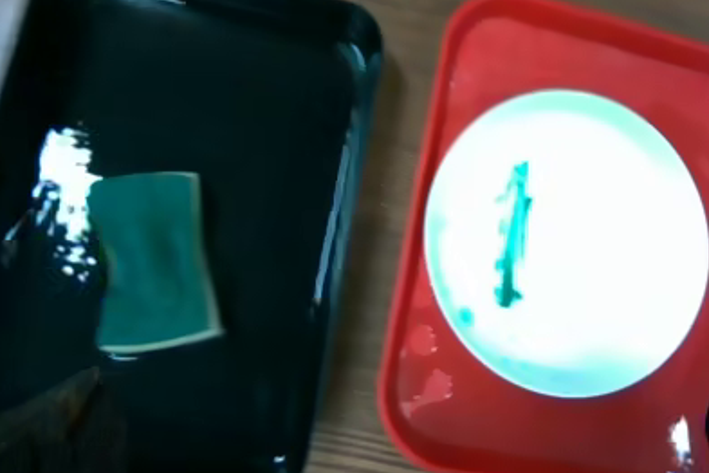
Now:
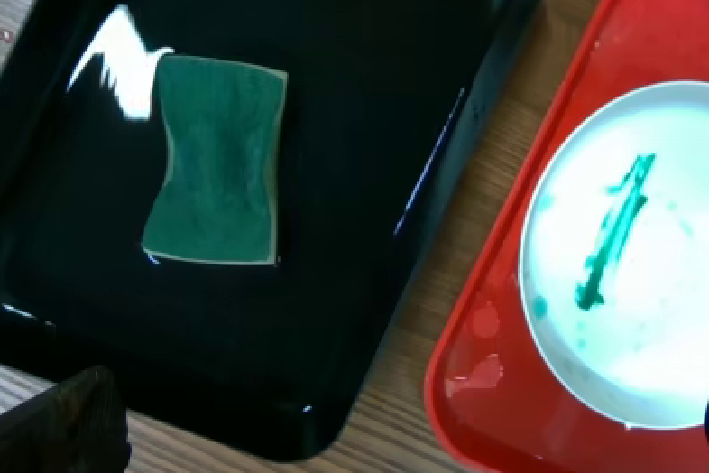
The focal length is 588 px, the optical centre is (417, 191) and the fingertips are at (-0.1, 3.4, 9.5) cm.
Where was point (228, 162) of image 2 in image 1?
[159, 254]
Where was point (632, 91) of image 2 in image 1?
[488, 113]
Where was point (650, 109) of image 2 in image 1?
[509, 124]
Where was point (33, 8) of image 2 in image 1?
out of view
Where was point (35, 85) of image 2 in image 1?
out of view
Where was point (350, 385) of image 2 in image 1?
[305, 426]
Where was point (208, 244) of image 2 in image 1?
[155, 327]
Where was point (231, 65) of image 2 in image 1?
[147, 176]
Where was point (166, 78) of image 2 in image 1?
[96, 199]
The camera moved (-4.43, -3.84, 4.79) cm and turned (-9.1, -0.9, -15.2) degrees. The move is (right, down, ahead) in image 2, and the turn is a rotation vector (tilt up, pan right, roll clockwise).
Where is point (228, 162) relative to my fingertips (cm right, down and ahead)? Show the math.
Same point in image 1: (159, 254)
Lens distortion: small
Corrected for the turn = (159, 254) rotated by (9.1, 0.9, 15.2) degrees = (174, 93)
Disparity in y = 93 - 162 = -69 px
Pixels from centre = 93 - 191 = -98 px
Depth = (focal length * move down - pixels from centre * move ahead) / disparity = (588 * (-3.84) - (-98) * 4.79) / (-69) = (-2257.92 - (-469.42)) / (-69) = -1788.5 / (-69) = 25.9 cm
Right of the camera = (x - centre x) * depth / focal length = (228 - 417) * 25.9 / 588 = -8.3 cm
Down from the camera = (y - centre y) * depth / focal length = (162 - 191) * 25.9 / 588 = -1.3 cm
Offset = (right, down, depth) - fingertips = (-8.3, -1.3, 25.9) - (-0.1, 3.4, 9.5) = (-8.2, -4.7, 16.4) cm
Between the fingers? no
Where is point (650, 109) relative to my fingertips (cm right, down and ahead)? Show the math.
Same point in image 1: (509, 124)
Lens distortion: small
Corrected for the turn = (509, 124) rotated by (9.1, 0.9, 15.2) degrees = (548, 57)
Disparity in x = 548 - 650 = -102 px
Pixels from centre = 548 - 417 = 131 px
Depth = (focal length * move right - pixels from centre * move ahead) / disparity = (588 * (-4.43) - 131 * 4.79) / (-102) = (-2604.84 - 627.49) / (-102) = -3232.33 / (-102) = 31.7 cm
Right of the camera = (x - centre x) * depth / focal length = (650 - 417) * 31.7 / 588 = 12.6 cm
Down from the camera = (y - centre y) * depth / focal length = (109 - 191) * 31.7 / 588 = -4.4 cm
Offset = (right, down, depth) - fingertips = (12.6, -4.4, 31.7) - (-0.1, 3.4, 9.5) = (12.7, -7.8, 22.2) cm
Between the fingers? no
